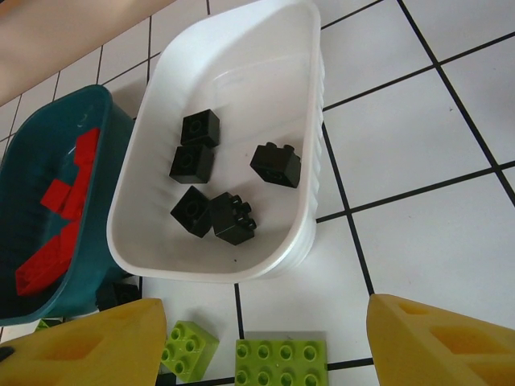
The left/right gap between the gripper fingers and the lime green brick located at (190, 347) measures 51 millimetres to the left.
The teal tray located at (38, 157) sits 414 millimetres from the gripper's fingertips.
In the eye-in-hand camera, the up/down gap between the gripper's aim and the lime green brick located at (190, 347) is 129 millimetres down.
